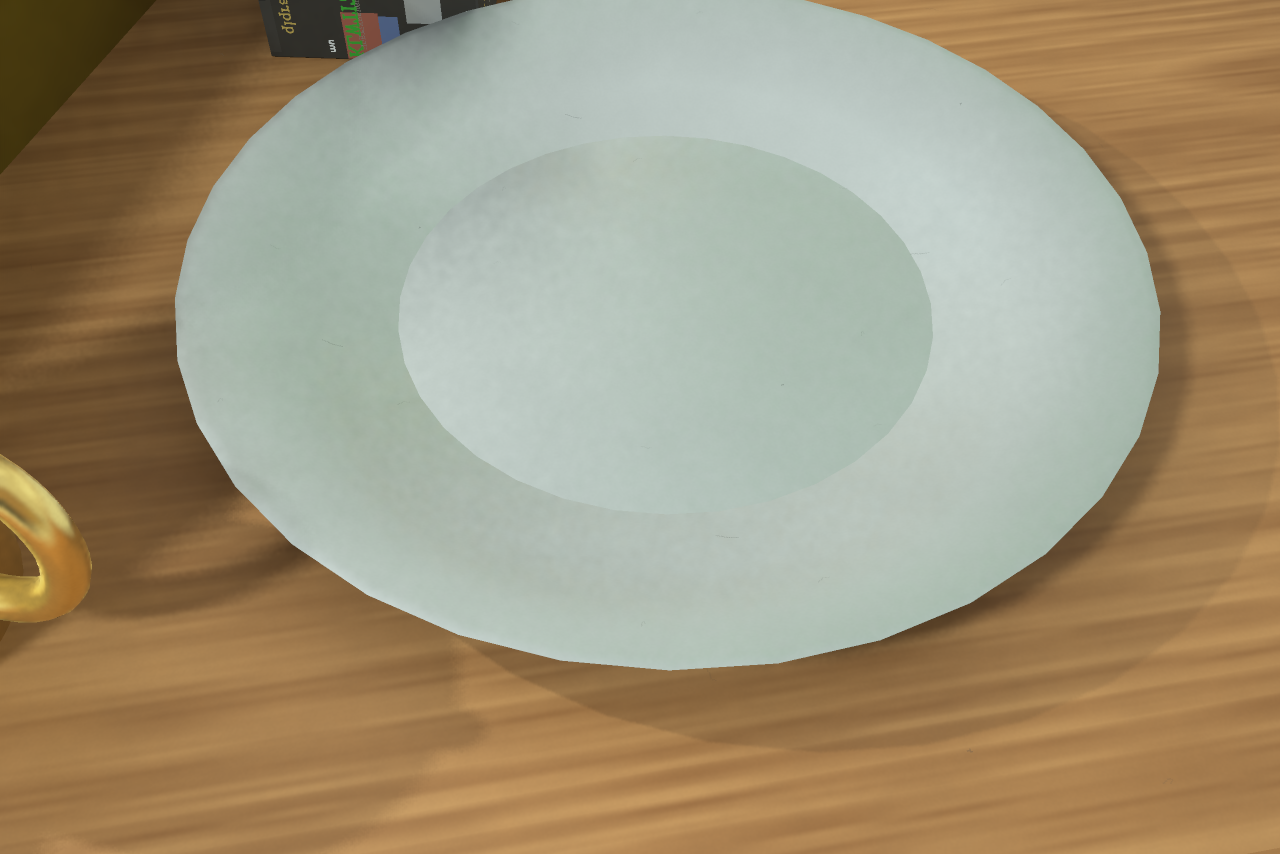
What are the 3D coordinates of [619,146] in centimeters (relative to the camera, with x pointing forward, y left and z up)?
(42.1, 0.7, 9.0)

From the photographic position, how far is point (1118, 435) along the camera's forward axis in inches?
12.54

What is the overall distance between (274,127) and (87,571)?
0.171 meters

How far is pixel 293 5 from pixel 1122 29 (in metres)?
0.293

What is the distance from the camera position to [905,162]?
409mm

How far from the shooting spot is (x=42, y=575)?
26.9cm

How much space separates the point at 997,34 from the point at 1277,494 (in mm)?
210

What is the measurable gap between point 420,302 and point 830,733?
0.555 feet

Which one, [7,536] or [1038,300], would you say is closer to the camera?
[7,536]

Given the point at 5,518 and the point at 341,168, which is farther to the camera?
the point at 341,168

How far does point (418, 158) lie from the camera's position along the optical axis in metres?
0.407

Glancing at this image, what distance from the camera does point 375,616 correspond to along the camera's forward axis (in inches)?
12.27

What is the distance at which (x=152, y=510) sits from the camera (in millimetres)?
331

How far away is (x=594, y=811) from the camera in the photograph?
281mm

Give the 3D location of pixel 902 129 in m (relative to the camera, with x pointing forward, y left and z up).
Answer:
(0.414, -0.083, 0.094)

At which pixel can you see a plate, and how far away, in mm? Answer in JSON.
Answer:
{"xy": [667, 328], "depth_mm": 369}

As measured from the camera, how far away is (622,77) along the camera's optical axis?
43.3cm

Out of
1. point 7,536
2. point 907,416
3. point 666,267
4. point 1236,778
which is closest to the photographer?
point 1236,778
